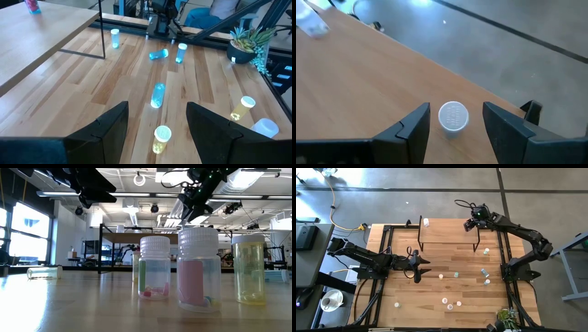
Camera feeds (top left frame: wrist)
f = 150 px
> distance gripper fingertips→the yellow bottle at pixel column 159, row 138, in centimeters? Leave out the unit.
14.4
